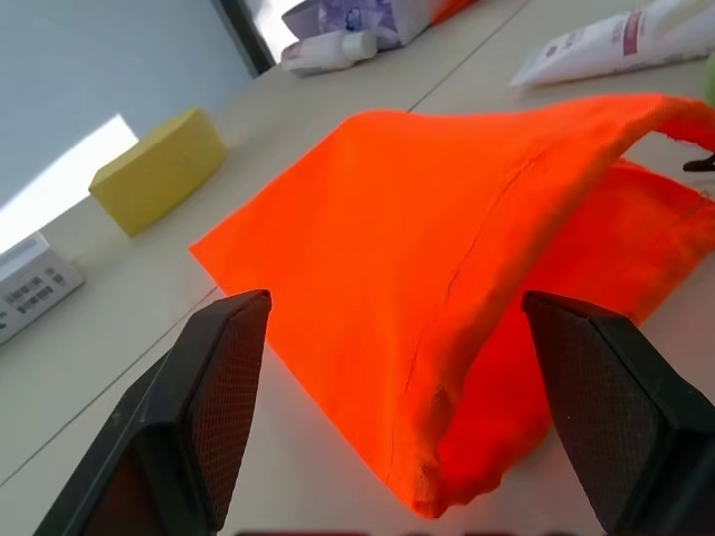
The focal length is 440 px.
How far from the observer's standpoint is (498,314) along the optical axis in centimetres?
8.7

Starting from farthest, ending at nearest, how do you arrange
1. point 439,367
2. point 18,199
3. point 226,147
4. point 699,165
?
point 18,199 → point 226,147 → point 699,165 → point 439,367

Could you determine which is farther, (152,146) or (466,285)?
(152,146)

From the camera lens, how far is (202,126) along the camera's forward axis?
1.317 ft

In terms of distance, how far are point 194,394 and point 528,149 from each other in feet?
0.288

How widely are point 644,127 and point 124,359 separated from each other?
241 millimetres

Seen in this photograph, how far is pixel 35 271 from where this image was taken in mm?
307

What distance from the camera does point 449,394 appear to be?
3.35 inches

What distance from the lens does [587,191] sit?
89 millimetres

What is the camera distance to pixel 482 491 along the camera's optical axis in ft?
0.319

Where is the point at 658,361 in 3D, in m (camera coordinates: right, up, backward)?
(0.046, -0.014, -0.067)

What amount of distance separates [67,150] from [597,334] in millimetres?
872

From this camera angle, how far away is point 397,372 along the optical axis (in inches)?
3.86

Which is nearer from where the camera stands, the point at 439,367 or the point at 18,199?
the point at 439,367

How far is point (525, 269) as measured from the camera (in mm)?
88

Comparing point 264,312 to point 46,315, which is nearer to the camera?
point 264,312

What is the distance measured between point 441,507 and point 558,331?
43 millimetres

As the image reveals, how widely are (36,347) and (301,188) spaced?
21.0cm

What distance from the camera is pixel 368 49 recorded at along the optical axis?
1.505 ft

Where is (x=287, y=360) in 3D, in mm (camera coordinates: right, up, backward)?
(-25, -32, -156)

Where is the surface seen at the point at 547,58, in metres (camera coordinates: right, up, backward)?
(0.113, 0.127, -0.259)

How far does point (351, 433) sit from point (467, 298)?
0.056 m

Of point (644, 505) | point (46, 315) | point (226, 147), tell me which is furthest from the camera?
point (226, 147)
